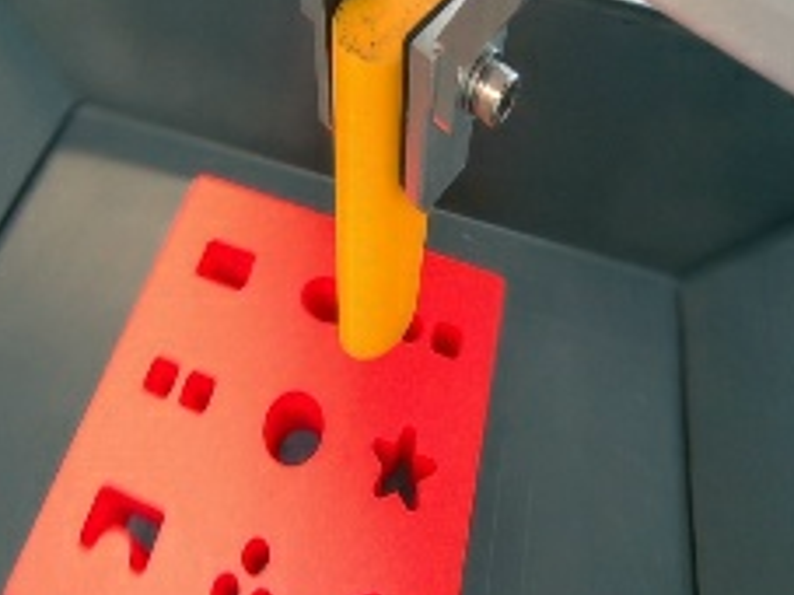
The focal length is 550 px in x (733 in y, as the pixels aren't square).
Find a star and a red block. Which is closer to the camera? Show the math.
Star: at (403, 470), depth ≈ 34.0 cm
Red block: at (243, 502), depth ≈ 30.2 cm
Comparison: 30.2 < 34.0
Answer: red block
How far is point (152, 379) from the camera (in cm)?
33.9
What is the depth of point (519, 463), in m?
0.364
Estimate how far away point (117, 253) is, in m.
0.429
